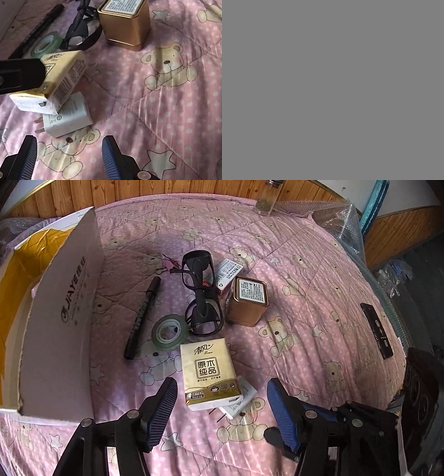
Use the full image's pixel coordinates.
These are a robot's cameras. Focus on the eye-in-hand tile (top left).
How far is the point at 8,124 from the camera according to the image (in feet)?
0.615

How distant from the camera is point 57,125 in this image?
6.27 inches

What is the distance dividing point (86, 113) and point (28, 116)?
75 millimetres

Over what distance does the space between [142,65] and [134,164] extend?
0.409 feet

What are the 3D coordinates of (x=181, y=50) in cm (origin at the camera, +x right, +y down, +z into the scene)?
(8.3, -4.5, 20.0)

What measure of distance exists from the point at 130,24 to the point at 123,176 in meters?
0.148

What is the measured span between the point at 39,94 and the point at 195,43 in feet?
0.595

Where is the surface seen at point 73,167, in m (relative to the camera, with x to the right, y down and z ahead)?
(-0.031, 0.069, 0.151)

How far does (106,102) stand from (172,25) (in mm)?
135

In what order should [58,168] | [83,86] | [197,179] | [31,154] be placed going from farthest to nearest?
[83,86]
[58,168]
[197,179]
[31,154]

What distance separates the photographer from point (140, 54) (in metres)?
0.208

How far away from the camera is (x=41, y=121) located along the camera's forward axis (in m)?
0.183

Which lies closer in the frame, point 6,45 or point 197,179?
point 197,179

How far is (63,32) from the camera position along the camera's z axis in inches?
9.98

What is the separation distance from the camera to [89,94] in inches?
7.54

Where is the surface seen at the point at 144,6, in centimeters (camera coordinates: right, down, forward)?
(4.0, -9.0, 18.7)

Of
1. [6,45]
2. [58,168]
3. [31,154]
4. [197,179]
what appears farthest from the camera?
[6,45]

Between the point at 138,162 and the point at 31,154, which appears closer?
the point at 31,154

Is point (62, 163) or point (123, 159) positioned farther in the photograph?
point (62, 163)

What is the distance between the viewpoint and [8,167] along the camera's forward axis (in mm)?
76

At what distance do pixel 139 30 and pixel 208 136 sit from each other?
4.97 inches

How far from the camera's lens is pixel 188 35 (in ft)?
0.687

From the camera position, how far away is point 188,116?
0.160m
